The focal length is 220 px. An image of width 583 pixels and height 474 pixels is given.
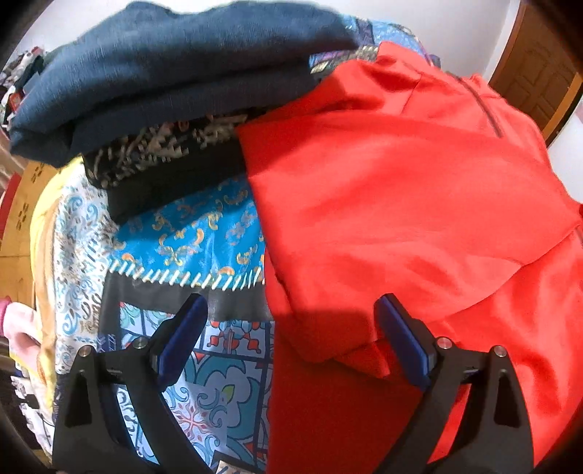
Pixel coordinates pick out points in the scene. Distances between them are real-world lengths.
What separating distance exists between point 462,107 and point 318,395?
12.25 inches

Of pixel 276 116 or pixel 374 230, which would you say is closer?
pixel 374 230

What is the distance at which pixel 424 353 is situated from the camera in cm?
6.2

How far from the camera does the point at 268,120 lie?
0.500 ft

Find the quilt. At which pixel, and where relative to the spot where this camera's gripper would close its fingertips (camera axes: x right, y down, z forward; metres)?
[190,237], offset (-0.094, -0.033, 0.060)

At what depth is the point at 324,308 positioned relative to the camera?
107 mm

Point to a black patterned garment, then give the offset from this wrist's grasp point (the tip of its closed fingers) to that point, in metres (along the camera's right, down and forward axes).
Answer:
(155, 160), offset (-0.113, -0.096, 0.022)

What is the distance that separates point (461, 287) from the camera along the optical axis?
10.3 centimetres

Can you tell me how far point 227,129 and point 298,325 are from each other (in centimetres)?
14.9

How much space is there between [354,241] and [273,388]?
10.0 cm

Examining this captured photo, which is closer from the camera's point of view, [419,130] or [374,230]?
[374,230]

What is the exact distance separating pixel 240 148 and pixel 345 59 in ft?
0.668

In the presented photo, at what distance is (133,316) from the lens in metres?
0.156

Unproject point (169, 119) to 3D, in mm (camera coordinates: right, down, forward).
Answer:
(-76, -71, 110)

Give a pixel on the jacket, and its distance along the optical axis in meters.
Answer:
(401,204), 0.136 meters

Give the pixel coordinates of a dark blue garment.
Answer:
(164, 73)

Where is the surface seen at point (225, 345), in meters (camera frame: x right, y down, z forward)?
(-0.050, 0.082, 0.148)

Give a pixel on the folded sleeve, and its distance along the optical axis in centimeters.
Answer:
(335, 328), 10.3 centimeters

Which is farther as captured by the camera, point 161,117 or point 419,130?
point 419,130

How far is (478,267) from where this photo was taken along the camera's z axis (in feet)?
0.352

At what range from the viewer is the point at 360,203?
0.459ft

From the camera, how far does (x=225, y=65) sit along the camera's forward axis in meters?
0.089
